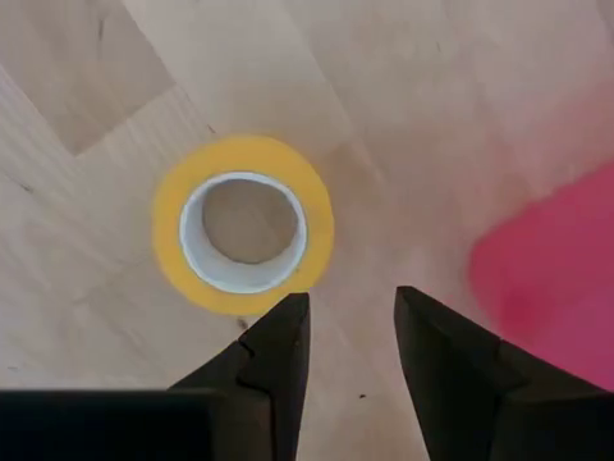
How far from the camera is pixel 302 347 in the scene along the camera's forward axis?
83 millimetres

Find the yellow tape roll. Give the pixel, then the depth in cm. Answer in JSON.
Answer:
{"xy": [242, 224], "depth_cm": 16.3}

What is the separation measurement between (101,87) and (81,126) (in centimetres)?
1.6

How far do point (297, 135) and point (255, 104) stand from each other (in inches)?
0.74

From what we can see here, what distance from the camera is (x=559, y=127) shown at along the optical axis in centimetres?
15.6

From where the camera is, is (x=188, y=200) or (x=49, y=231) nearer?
(x=188, y=200)

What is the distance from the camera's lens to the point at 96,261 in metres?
0.165

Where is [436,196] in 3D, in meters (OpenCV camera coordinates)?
(0.051, -0.013, 0.162)

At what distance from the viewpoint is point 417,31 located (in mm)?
145

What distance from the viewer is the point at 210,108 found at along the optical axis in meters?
0.150

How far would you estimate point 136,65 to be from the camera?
0.145 metres

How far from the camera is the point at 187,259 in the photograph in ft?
0.459

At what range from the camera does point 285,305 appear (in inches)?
3.63

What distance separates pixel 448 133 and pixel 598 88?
0.058 m

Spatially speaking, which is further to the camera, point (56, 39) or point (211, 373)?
point (56, 39)

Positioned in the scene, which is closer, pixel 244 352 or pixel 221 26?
pixel 244 352

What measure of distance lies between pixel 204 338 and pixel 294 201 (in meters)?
0.079

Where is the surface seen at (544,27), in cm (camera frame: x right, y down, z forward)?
(8.5, -7.2, 14.6)
